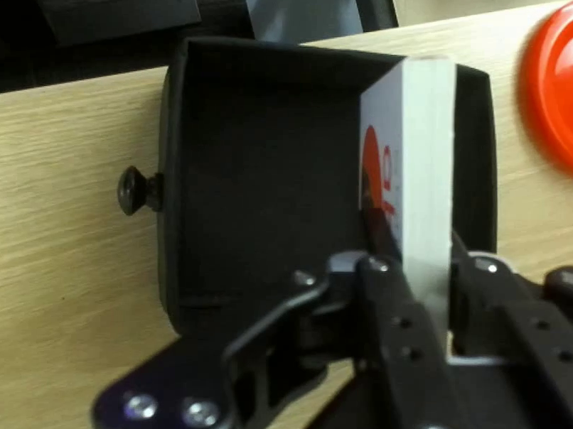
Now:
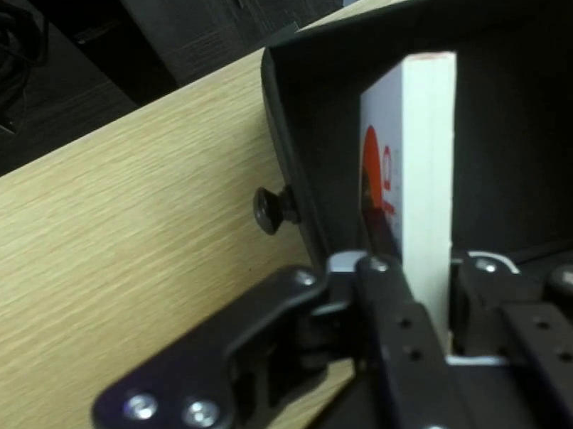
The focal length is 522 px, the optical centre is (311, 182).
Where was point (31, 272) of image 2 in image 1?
out of view
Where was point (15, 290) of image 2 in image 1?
out of view
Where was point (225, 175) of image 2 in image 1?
[59, 193]
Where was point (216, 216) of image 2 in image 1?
[38, 235]
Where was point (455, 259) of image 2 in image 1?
on the gripper
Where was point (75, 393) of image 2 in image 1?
out of view
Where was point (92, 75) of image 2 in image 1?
out of view
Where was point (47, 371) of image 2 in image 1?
out of view
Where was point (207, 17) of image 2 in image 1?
out of view
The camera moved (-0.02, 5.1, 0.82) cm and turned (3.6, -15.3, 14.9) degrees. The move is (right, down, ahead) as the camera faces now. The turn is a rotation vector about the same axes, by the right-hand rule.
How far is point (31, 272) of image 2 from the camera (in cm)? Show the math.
Match in image 1: out of view, so can't triangulate
Estimated depth ≈ 27.5 cm
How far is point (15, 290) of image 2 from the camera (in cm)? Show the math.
Match in image 1: out of view, so can't triangulate
Estimated depth ≈ 27.4 cm
